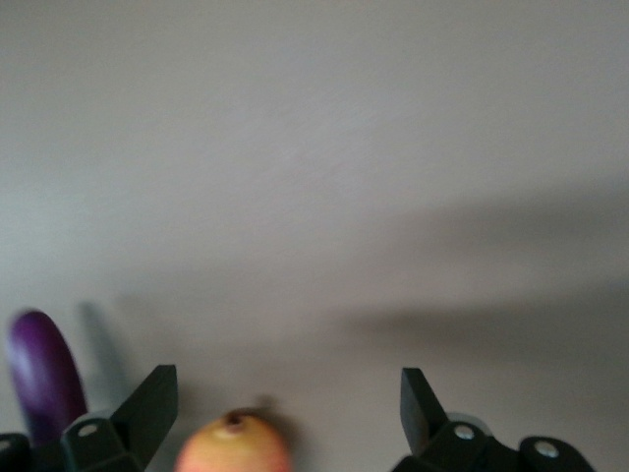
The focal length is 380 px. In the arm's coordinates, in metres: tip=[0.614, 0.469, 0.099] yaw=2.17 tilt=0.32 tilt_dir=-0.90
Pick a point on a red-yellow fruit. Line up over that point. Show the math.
Red-yellow fruit: pixel (239, 442)
Going straight down, the gripper lands at: (345, 306)
Gap right in the picture ~ -0.060 m
Gap up in the picture ~ -0.085 m
Picture right, in the arm's axes = (cos(yaw), sin(yaw)) = (cos(2.17), sin(2.17)) = (-0.564, 0.826)
Picture up, in the arm's axes = (-sin(yaw), cos(yaw)) = (-0.826, -0.564)
Move = gap right * picture right + gap up * picture up = -0.060 * (-0.564, 0.826) + (-0.085) * (-0.826, -0.564) = (0.104, -0.002) m
Goal = tip + move = (0.614, 0.469) + (0.104, -0.002) = (0.718, 0.467) m
Length of the move = sqrt(0.104**2 + (-0.002)**2) = 0.104 m
Already lined up (within 0.02 m)? 0.104 >= 0.02, so no
